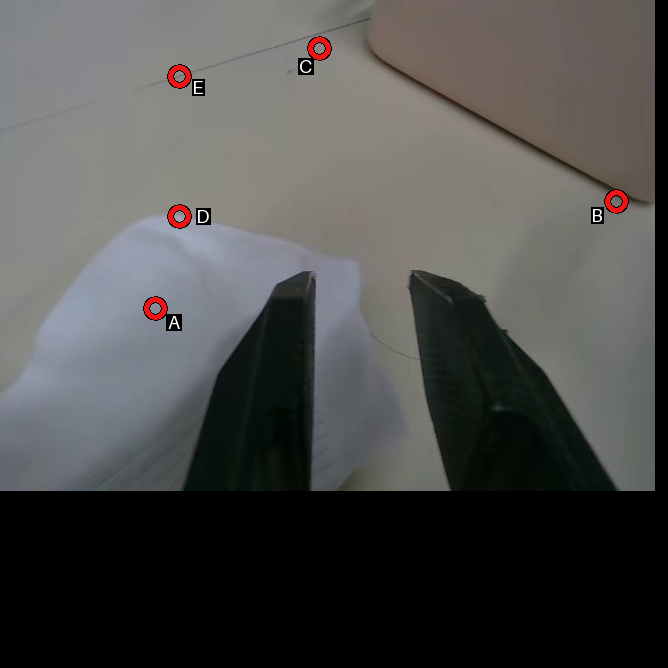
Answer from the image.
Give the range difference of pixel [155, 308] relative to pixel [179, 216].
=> Approximately -0.023m
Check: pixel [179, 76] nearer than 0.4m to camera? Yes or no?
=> Yes
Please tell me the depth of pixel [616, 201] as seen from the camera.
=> Approximately 0.230m
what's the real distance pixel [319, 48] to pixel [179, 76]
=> Approximately 0.094m
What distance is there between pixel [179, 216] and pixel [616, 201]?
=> Approximately 0.235m
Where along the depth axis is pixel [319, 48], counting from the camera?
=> Approximately 0.252m
